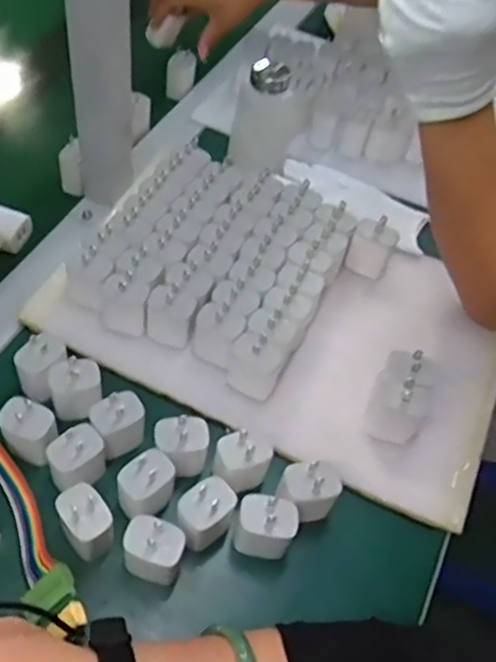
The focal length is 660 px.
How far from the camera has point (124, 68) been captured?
1.899 ft

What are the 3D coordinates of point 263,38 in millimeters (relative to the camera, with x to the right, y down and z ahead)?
(18, -369, 829)

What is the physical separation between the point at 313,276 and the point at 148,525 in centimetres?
26.3

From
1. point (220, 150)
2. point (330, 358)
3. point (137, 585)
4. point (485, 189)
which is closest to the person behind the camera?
point (137, 585)

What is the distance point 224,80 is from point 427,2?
412 mm

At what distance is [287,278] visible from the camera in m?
0.585

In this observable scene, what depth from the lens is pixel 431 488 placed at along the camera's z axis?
543 mm

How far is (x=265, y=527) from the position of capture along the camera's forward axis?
0.465m

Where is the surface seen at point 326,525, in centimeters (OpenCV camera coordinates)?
(6.0, 15.2, 53.1)

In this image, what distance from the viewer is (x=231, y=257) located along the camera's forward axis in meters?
0.597

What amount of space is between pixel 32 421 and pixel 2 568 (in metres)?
0.130

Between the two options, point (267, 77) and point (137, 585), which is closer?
point (137, 585)

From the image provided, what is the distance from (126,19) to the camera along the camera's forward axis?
1.774 feet

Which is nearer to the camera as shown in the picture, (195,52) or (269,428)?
(269,428)

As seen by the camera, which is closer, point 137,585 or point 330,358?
point 137,585

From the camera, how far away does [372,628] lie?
17.07 inches

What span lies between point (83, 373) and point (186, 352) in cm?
10.5

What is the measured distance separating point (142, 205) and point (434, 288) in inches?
11.56

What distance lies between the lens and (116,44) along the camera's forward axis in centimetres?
55.4

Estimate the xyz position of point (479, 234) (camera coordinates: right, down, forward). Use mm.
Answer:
(190, -81, 569)

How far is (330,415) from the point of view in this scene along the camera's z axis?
570mm

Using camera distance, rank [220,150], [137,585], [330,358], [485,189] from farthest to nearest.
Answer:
[220,150]
[330,358]
[485,189]
[137,585]

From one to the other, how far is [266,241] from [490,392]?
0.235 meters
